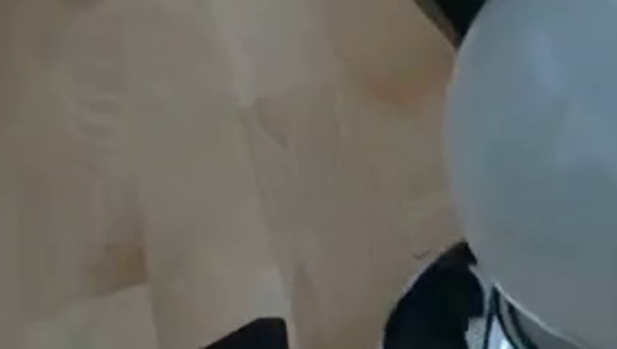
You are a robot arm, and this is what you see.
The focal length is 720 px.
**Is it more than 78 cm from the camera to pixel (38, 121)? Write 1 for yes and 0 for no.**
0

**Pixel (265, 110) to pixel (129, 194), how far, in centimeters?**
~6.0 cm

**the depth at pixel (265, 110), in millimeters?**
About 292 mm from the camera.

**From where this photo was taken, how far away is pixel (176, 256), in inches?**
Looks like 10.1 in.

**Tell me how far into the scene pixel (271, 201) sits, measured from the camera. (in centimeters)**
It's 26.4 cm away.

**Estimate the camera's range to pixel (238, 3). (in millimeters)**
I'd say 335 mm.

